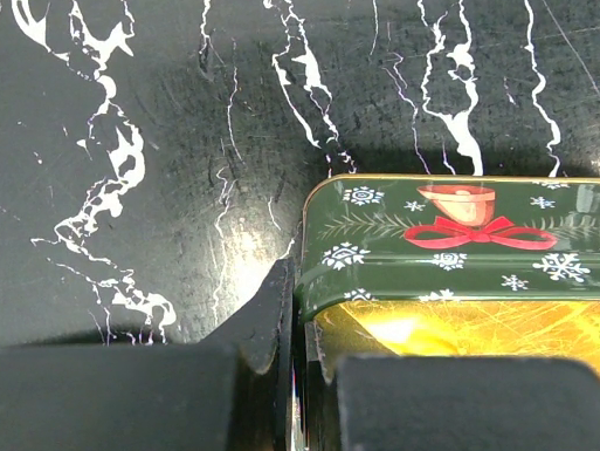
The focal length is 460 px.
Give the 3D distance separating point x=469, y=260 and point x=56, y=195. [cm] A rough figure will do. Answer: They're about 19 cm apart.
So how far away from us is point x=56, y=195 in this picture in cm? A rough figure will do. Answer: Around 21 cm.
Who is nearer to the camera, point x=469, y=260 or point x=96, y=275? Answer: Looks like point x=469, y=260.
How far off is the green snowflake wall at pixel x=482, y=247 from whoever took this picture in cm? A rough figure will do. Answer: Approximately 11 cm.
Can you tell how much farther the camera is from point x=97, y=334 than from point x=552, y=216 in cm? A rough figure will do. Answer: My estimate is 11 cm.
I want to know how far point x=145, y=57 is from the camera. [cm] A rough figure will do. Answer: It's 20 cm away.
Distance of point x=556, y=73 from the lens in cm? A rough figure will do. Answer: The depth is 19 cm.
